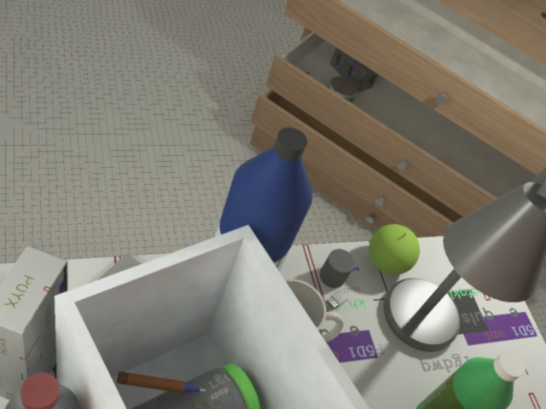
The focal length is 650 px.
1. Camera distance of pixel (x=224, y=314) in millimetres?
Approximately 767 millimetres.
2. 1000 millimetres — is the box at (x=23, y=320) closer than that to the camera? Write 1 for yes and 0 for no.
1
3. I want to know how far the plug at (x=337, y=299) is from the camera. Measure in millimetres.
About 898 millimetres.
4. Compared with pixel (x=155, y=333), is the cylinder at (x=337, y=268) closer to the camera? Write 1 for yes and 0 for no.
0
5. Camera-to-bottle at (x=479, y=384) range in millimetres?
The depth is 710 millimetres.
6. For this image, determine the depth of pixel (x=51, y=321). Measure in millimetres.
About 673 millimetres.
7. Does pixel (x=26, y=349) sit beyond the 500 millimetres mark from the camera? Write 1 for yes and 0 for no.
1
8. Is pixel (x=403, y=80) less than 3100 millimetres out from the lens? Write 1 for yes and 0 for no.
1
